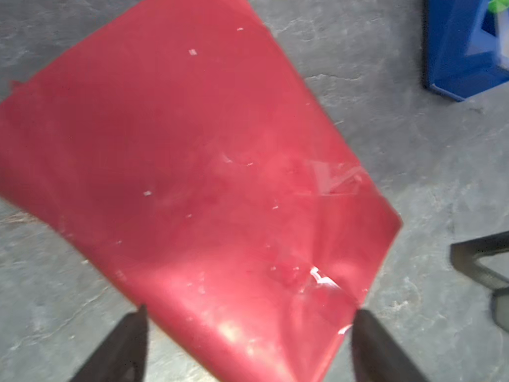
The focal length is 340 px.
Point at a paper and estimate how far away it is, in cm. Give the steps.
Location: (180, 159)
Opposite edges: (123, 294), (299, 76)
Size in pixels = √((299 - 123)² + (294 - 76)²) = 280 px
Actual size ≈ 13.8 cm
Distance from the camera = focal length × actual size / size in pixels = 340 × 13.8 / 280 = 16.8 cm
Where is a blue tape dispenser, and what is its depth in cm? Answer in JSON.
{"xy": [468, 20], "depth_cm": 33.2}
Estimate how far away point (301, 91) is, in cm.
19.2
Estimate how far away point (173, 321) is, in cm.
15.3
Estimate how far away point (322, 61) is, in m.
0.308
